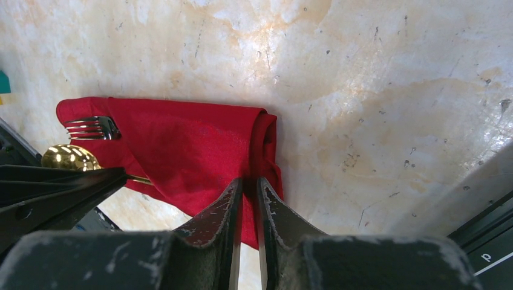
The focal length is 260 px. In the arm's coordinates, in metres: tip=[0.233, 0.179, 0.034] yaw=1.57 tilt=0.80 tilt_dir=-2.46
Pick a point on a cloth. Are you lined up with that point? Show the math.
Cloth: pixel (191, 145)
Going straight down, the gripper lands at: (253, 180)
Offset right in the picture ≈ -0.050 m
Offset up in the picture ≈ 0.013 m
Picture right, in the arm's axes = (cos(yaw), sin(yaw)) = (cos(1.57), sin(1.57)) = (0.001, 1.000)
Picture up, in the arm's axes = (-sin(yaw), cos(yaw)) = (-1.000, 0.001)
Move = offset right * picture right + offset up * picture up = -0.050 * (0.001, 1.000) + 0.013 * (-1.000, 0.001) = (-0.013, -0.050) m
Target = tip + move = (0.233, 0.179) + (-0.013, -0.050) = (0.220, 0.129) m
Distance to move = sqrt((-0.013)^2 + (-0.050)^2) = 0.052 m
Lined up (within 0.02 m)? 0.052 >= 0.02, so no
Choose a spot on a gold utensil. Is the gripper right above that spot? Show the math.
Gold utensil: pixel (65, 156)
Going straight down, the gripper lands at: (253, 180)
Offset right in the picture ≈ -0.155 m
Offset up in the picture ≈ -0.005 m, ignoring height (the point only appears above the landing spot because of the viewpoint)
Picture right, in the arm's axes = (cos(yaw), sin(yaw)) = (cos(1.57), sin(1.57)) = (0.001, 1.000)
Picture up, in the arm's axes = (-sin(yaw), cos(yaw)) = (-1.000, 0.001)
Move = offset right * picture right + offset up * picture up = -0.155 * (0.001, 1.000) + (-0.005) * (-1.000, 0.001) = (0.005, -0.155) m
Target = tip + move = (0.233, 0.179) + (0.005, -0.155) = (0.238, 0.024) m
Distance to move = sqrt(0.005^2 + (-0.155)^2) = 0.155 m
Lined up (within 0.02 m)? 0.155 >= 0.02, so no
